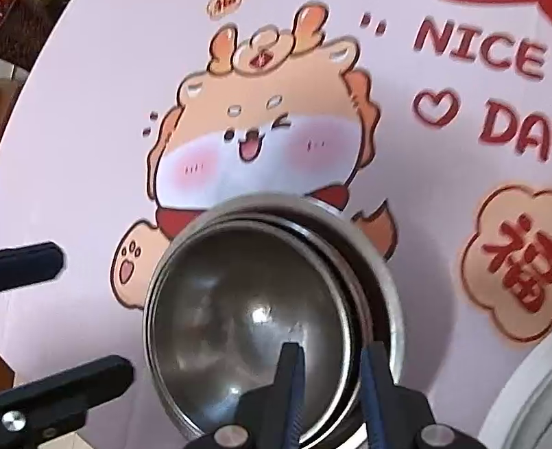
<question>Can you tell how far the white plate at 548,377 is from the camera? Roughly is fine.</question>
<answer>Approximately 0.18 meters.</answer>
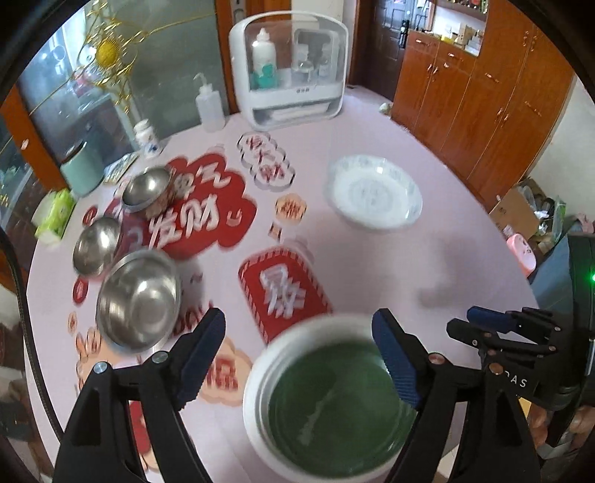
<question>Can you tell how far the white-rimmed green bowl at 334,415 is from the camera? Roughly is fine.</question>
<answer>Approximately 0.22 meters.</answer>
